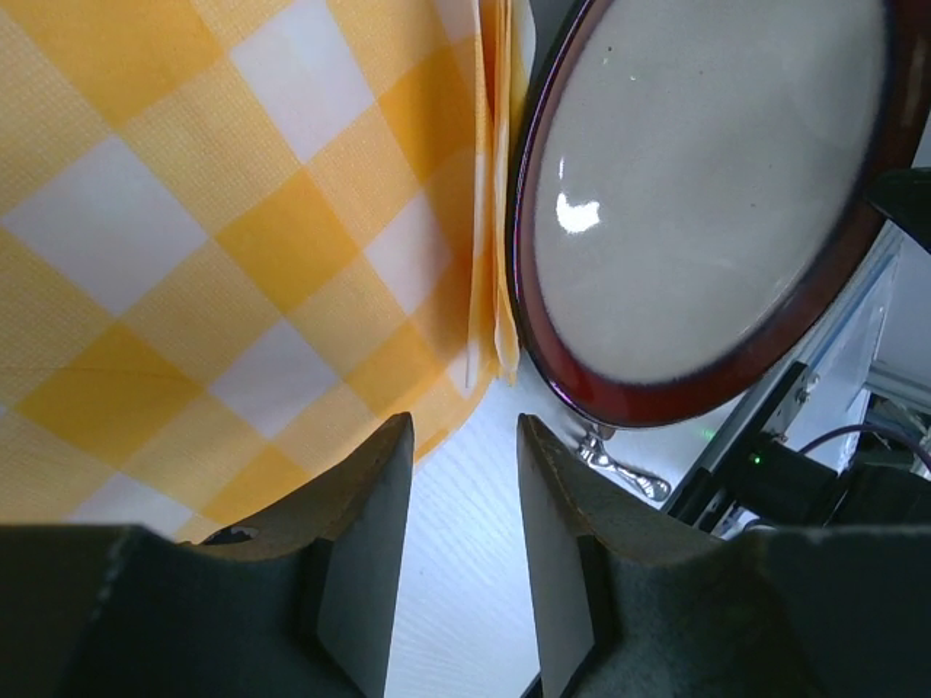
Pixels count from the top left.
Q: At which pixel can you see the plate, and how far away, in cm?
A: (x=698, y=204), 22.8 cm
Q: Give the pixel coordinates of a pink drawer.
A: I don't see the pink drawer anywhere in the frame.
